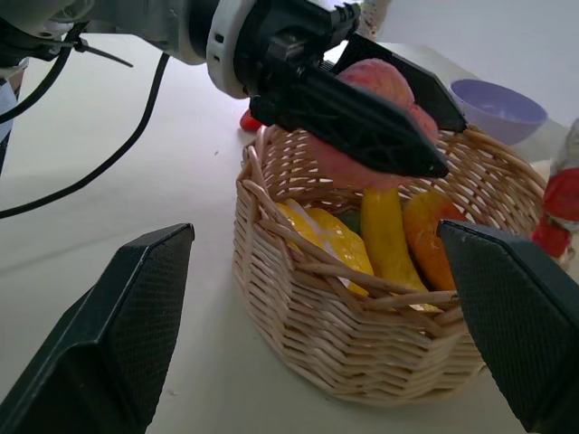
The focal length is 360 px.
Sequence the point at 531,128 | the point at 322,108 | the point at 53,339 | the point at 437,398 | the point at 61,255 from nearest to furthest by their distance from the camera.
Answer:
1. the point at 53,339
2. the point at 322,108
3. the point at 437,398
4. the point at 61,255
5. the point at 531,128

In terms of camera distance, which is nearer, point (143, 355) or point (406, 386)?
point (143, 355)

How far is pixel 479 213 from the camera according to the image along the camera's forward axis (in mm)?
271

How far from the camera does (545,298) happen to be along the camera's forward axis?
6.1 centimetres

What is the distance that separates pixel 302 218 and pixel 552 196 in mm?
130

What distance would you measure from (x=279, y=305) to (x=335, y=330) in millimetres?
34

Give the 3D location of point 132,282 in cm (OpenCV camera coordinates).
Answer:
(-2.8, 1.2, 6.4)

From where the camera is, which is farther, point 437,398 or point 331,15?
point 437,398

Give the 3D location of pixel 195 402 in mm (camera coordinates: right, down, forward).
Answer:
(-49, 103, 195)

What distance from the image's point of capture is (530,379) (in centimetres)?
6.5

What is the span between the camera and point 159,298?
0.246ft

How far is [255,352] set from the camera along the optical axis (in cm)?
22.1

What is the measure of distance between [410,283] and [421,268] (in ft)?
0.076

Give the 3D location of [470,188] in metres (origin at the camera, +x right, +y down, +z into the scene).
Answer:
(0.144, -0.021, 0.276)

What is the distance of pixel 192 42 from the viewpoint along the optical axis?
0.551ft

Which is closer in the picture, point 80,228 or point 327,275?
point 327,275

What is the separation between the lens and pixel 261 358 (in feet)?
0.716

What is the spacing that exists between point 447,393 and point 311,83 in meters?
0.176

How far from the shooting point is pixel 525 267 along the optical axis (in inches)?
2.63

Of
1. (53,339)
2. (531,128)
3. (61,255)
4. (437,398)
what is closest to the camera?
(53,339)

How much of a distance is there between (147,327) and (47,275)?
0.725ft

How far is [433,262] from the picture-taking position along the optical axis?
248 mm

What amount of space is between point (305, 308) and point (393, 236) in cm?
12.4
